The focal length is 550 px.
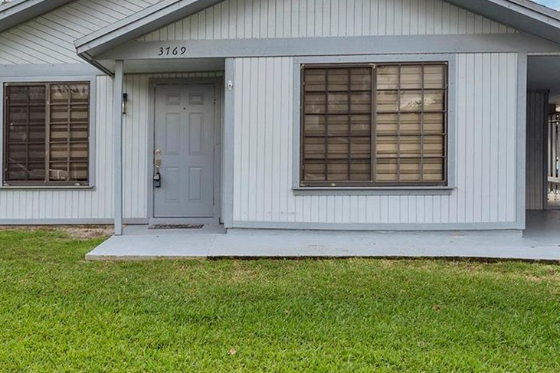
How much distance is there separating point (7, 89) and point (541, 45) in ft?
25.6

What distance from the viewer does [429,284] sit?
5.40 metres

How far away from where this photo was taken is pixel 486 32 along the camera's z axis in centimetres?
697

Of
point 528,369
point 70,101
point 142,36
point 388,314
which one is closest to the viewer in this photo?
point 528,369

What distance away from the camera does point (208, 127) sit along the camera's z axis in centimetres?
850

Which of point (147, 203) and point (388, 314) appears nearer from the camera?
point (388, 314)

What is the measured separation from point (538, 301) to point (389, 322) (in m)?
1.48

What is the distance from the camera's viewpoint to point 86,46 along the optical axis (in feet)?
21.6

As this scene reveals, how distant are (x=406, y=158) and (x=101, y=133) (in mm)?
4680

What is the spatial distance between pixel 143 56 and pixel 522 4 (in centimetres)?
470

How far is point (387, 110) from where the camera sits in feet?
23.4

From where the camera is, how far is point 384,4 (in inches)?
274

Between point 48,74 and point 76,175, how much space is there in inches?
66.2

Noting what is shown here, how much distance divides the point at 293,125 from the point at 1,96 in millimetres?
4833

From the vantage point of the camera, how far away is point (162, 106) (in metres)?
8.42

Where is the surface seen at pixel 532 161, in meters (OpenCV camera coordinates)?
(4.64, -0.53, 10.58)

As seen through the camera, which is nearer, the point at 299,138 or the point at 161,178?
the point at 299,138

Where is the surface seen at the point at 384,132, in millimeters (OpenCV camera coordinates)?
(1326, -724, 7187)

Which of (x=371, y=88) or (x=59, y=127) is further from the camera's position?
(x=59, y=127)

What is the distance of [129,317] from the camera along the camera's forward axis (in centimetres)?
436

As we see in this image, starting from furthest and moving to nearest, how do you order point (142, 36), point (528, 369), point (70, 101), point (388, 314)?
point (70, 101) > point (142, 36) > point (388, 314) > point (528, 369)

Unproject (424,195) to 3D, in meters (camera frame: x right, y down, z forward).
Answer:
(1.82, 0.08, 7.27)

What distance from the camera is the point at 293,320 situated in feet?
14.4
